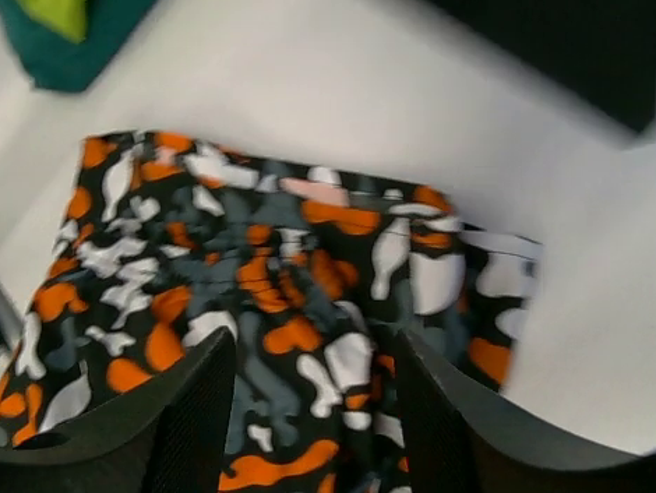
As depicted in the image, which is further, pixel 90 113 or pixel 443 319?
pixel 90 113

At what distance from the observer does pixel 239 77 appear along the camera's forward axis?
38.5 centimetres

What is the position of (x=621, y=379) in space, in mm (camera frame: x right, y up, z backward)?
(145, -65, -265)

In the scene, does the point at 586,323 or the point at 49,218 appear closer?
the point at 586,323

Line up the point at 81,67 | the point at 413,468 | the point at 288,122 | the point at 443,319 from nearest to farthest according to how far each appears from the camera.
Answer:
the point at 413,468 < the point at 443,319 < the point at 288,122 < the point at 81,67

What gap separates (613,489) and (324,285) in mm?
265

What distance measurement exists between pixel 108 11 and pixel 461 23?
0.369 meters

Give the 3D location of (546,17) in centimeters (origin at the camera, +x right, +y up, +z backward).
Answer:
(4.8, 5.0, -12.2)

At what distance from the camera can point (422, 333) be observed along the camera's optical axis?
10.32 inches

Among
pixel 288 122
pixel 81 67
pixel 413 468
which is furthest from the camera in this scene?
pixel 81 67

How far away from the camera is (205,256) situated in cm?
34.0

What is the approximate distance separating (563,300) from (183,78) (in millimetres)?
298

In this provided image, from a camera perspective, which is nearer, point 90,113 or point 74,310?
point 74,310

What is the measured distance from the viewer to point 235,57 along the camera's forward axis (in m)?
0.389

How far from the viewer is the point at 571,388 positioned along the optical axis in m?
0.272

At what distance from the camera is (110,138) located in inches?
15.25

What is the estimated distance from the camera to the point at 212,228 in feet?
1.138

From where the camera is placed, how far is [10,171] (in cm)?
46.0

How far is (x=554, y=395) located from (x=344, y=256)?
13.7cm

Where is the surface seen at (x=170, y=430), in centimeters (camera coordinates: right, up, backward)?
(-2.5, -2.9, -8.5)

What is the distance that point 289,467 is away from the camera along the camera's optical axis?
0.279 m

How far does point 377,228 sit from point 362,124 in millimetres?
69

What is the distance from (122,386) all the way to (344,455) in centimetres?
14.4
